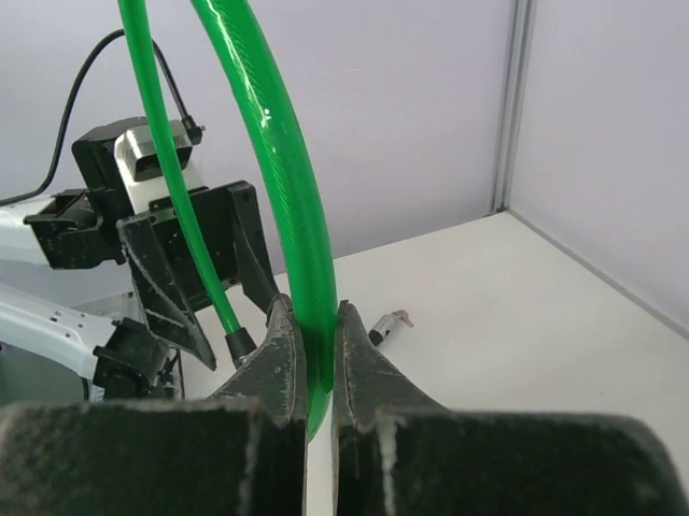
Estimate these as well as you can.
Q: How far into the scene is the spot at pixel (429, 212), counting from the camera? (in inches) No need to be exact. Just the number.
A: 40
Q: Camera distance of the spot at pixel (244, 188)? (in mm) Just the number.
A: 371
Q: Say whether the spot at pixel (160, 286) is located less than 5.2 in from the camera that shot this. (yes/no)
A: No
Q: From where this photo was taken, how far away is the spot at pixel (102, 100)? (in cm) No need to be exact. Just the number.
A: 68
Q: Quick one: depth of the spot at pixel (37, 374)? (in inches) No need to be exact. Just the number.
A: 28
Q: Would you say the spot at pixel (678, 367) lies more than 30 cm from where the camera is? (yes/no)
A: Yes
